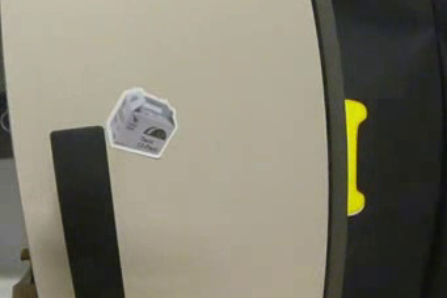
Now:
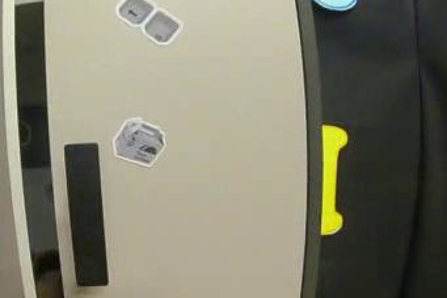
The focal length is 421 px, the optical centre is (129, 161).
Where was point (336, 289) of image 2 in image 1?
[362, 273]
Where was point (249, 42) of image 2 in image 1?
[257, 1]
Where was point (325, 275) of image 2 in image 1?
[351, 258]
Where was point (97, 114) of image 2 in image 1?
[87, 89]
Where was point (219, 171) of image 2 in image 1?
[232, 149]
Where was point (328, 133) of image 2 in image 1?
[348, 105]
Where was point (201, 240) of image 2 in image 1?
[214, 230]
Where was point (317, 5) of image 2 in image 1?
out of view
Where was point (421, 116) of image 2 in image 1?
[442, 88]
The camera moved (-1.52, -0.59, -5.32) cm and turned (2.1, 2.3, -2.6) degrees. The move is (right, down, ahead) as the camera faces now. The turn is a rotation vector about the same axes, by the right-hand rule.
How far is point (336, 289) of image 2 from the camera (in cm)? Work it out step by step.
Match in image 1: (362, 273)
Lens distortion: too large to triangulate
Depth by eye ≈ 108.0 cm
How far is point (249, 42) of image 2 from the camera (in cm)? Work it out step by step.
Match in image 1: (257, 1)
Lens distortion: too large to triangulate
Depth by eye ≈ 38.9 cm
